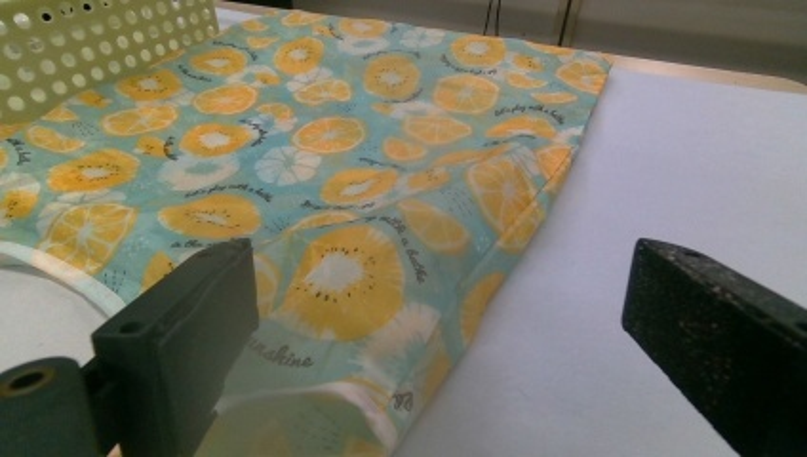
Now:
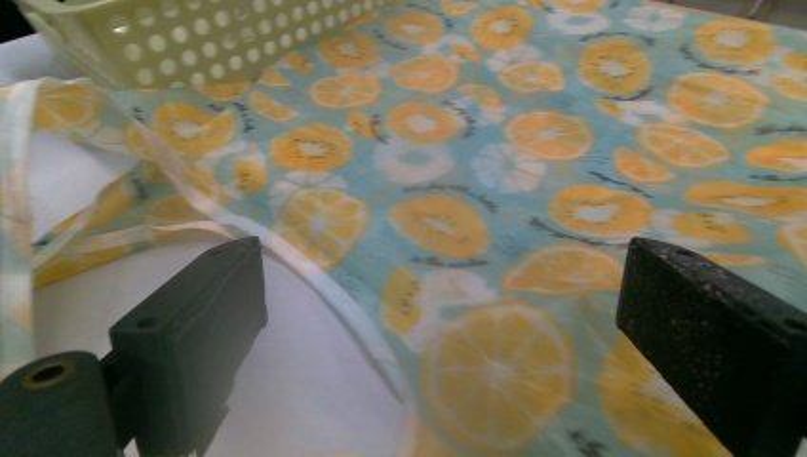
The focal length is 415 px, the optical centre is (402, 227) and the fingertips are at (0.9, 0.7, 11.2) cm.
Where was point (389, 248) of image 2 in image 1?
[152, 240]
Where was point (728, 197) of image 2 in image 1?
[461, 160]
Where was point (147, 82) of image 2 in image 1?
out of view
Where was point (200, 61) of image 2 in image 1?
out of view
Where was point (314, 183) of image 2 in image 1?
[89, 200]
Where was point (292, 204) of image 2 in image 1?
[60, 221]
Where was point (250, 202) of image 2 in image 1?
[16, 228]
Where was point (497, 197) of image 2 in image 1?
[275, 189]
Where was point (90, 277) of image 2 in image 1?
out of view
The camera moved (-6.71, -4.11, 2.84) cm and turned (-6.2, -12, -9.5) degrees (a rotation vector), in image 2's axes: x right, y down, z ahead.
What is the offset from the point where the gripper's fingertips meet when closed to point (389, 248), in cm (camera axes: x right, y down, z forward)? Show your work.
In image 1: (152, 240)
Lens distortion: small
With the camera's turn undone = (152, 240) rotated by (6.2, 12, 9.5) degrees = (262, 165)
Disparity in x = 262 − 389 = -127 px
Pixels from centre = 262 − 402 = -140 px
Depth = (focal length × move right − pixels from centre × move ahead) / disparity = (415 × (-6.71) − (-140) × 2.84) / (-127) = (-2784.65 − (-397.6)) / (-127) = -2387.05 / (-127) = 18.8 cm
Right of the camera = (x − centre x) × depth / focal length = (389 − 402) × 18.8 / 415 = -0.6 cm
Down from the camera = (y − centre y) × depth / focal length = (248 − 227) × 18.8 / 415 = 1.0 cm
From the fingertips = (right, down, depth) − fingertips = (-0.6, 1.0, 18.8) − (0.9, 0.7, 11.2) = (-1.5, 0.3, 7.6) cm
Between the fingers? no
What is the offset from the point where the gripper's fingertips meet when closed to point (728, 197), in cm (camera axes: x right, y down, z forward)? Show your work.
In image 1: (461, 160)
Lens distortion: small
With the camera's turn undone = (461, 160) rotated by (6.2, 12, 9.5) degrees = (571, 127)
Disparity in x = 571 − 728 = -157 px
Pixels from centre = 571 − 402 = 169 px
Depth = (focal length × move right − pixels from centre × move ahead) / disparity = (415 × (-6.71) − 169 × 2.84) / (-157) = (-2784.65 − 479.96) / (-157) = -3264.61 / (-157) = 20.8 cm
Right of the camera ≈ 16.5 cm
Down from the camera ≈ -1.6 cm
From the fingertips = (right, down, depth) − fingertips = (16.5, -1.6, 20.8) − (0.9, 0.7, 11.2) = (15.6, -2.3, 9.6) cm
Between the fingers? no
